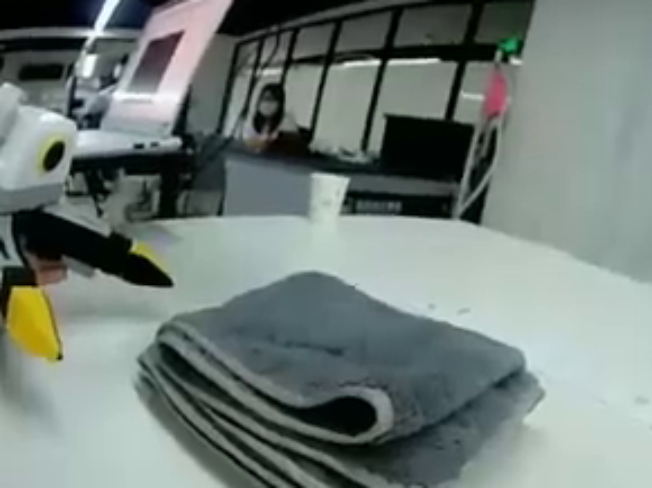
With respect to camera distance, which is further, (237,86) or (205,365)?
(237,86)

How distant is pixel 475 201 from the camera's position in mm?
2953

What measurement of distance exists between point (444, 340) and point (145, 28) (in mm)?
875

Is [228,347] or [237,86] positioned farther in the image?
[237,86]

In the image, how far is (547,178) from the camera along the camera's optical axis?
8.489ft

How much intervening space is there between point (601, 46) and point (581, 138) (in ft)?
1.976

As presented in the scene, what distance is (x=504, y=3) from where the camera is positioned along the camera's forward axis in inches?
136.41

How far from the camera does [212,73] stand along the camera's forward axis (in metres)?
6.825

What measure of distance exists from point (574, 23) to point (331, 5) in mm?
3328

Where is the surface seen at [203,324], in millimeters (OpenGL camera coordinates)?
(-71, -42, -264)

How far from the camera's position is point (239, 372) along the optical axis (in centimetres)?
22.7

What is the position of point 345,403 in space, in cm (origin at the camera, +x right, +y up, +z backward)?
(0.6, -6.5, -18.9)

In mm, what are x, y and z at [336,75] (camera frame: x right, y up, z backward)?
(1, 1891, -5178)

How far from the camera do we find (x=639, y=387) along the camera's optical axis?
1.105 ft

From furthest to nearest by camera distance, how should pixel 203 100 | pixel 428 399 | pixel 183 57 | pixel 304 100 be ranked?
pixel 203 100
pixel 304 100
pixel 183 57
pixel 428 399

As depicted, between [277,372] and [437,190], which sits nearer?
[277,372]

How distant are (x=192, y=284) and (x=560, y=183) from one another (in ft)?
8.351

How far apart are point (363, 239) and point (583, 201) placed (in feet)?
7.057

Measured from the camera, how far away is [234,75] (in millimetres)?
7101

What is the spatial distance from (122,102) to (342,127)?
4.376m

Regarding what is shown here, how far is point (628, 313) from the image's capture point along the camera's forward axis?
56.9 cm

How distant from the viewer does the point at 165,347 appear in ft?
0.863

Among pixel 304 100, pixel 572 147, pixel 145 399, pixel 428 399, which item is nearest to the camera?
pixel 428 399
